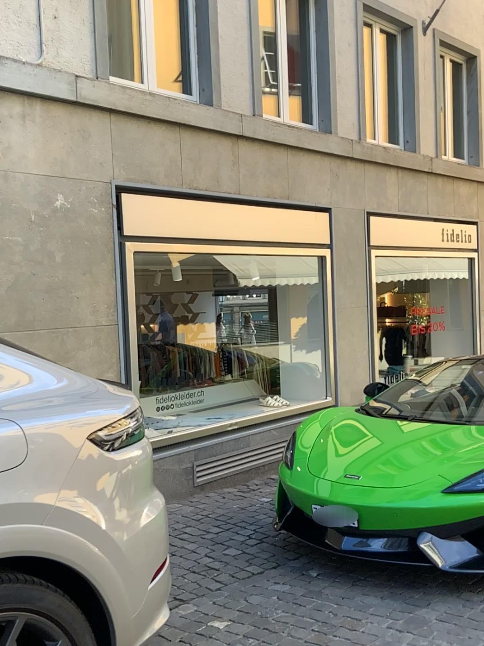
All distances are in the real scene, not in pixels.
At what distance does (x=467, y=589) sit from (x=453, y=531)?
29 centimetres

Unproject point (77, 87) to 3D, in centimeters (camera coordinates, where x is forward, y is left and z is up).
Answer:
(478, 108, 154)

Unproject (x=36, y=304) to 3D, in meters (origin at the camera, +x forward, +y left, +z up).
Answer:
(4.76, 1.33, 0.12)

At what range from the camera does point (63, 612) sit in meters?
2.09

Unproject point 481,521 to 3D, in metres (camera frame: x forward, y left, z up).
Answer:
(3.71, -1.24, -1.03)

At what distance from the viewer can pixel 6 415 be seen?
2138mm

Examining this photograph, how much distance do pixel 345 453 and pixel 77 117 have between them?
9.20 ft

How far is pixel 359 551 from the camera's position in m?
4.23

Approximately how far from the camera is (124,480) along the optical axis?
7.82 feet

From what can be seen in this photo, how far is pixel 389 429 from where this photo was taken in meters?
4.53

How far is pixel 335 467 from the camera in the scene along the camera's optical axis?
4.13m

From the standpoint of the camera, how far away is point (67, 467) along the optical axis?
7.19 feet

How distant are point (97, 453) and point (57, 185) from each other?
9.63ft

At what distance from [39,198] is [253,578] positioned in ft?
8.92

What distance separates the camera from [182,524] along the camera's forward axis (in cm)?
489

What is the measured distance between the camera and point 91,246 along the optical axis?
16.4 feet
